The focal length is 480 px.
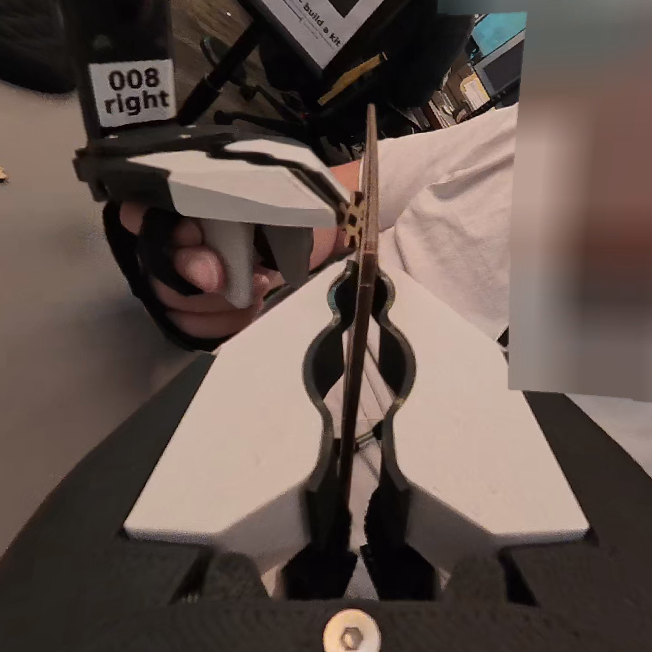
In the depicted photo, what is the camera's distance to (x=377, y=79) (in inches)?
63.39

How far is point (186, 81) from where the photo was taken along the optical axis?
1923mm

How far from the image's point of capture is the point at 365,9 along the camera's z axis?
619mm

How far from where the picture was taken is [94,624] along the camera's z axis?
0.195 ft

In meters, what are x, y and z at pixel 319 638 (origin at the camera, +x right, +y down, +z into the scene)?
(0.000, 0.033, 0.052)

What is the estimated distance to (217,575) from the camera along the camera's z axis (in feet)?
0.204

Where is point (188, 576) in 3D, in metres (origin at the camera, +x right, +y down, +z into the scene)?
(-0.016, 0.031, 0.063)

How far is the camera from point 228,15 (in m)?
2.505

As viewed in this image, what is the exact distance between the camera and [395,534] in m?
0.078

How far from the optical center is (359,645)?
0.054 m

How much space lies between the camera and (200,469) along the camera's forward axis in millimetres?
76
